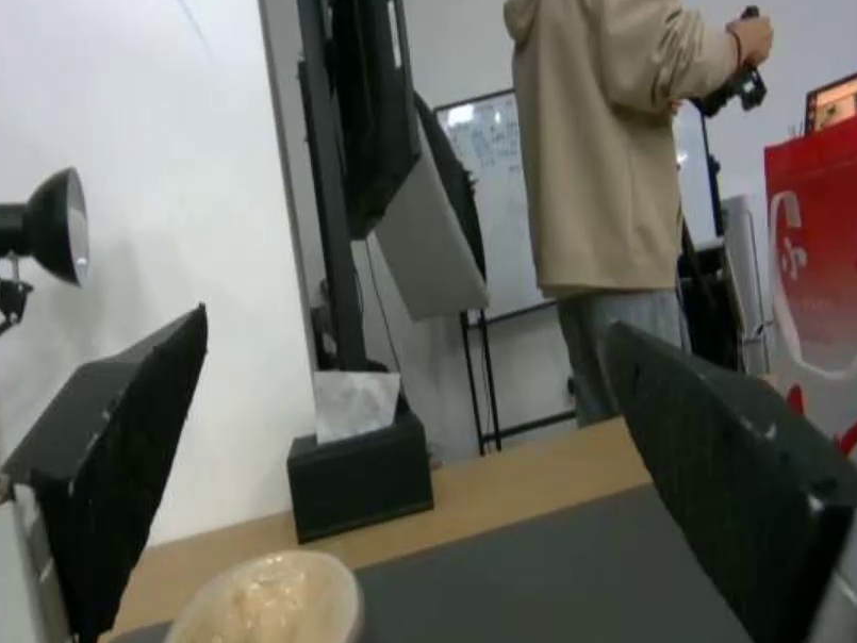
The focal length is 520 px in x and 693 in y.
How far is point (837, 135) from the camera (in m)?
0.435
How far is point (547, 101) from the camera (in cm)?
132.8
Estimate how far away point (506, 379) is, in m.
3.055
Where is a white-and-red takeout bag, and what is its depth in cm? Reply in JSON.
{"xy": [819, 243], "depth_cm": 47.0}
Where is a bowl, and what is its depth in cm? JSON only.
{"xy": [264, 615], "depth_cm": 47.9}
